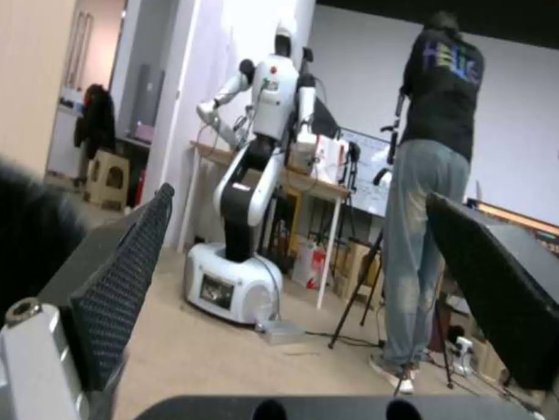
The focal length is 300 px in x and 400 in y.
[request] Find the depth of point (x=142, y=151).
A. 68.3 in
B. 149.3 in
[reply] B
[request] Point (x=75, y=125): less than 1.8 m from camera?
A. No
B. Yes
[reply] A
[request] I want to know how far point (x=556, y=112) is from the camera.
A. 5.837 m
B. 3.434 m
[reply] B
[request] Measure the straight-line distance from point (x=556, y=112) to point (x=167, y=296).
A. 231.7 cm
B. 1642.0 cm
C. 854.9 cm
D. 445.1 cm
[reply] D
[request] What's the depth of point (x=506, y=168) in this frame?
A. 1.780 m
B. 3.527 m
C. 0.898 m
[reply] B
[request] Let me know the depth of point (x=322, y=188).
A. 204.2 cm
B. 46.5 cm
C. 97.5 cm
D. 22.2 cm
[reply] A
